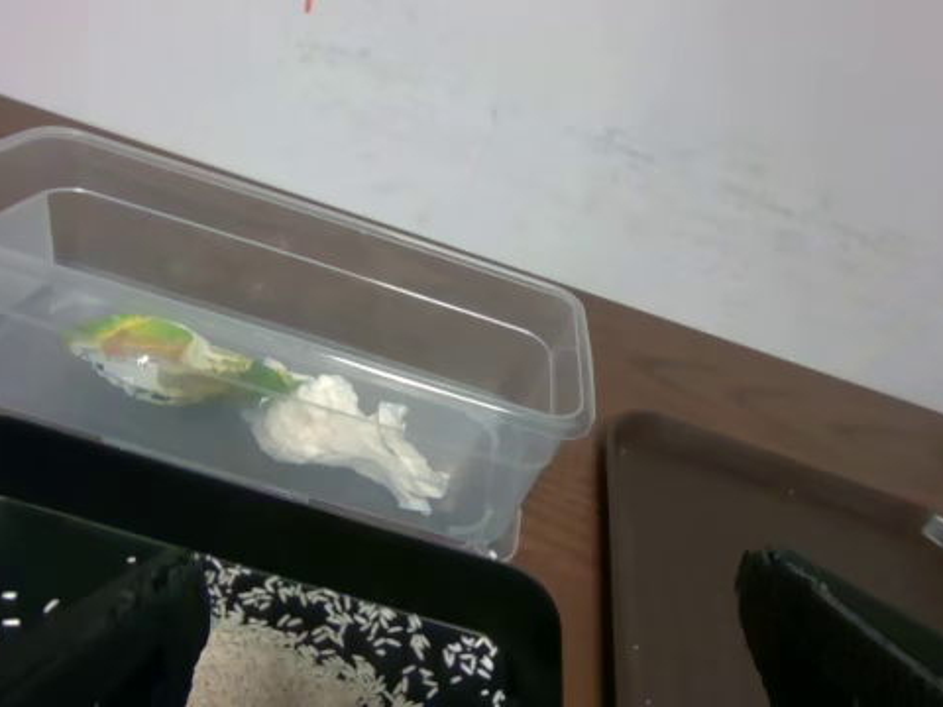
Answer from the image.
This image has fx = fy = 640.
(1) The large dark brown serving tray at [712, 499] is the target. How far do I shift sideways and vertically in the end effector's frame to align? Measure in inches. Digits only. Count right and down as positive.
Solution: 6.3, 7.9
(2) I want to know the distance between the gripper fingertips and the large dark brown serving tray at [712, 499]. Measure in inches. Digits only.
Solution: 14.6
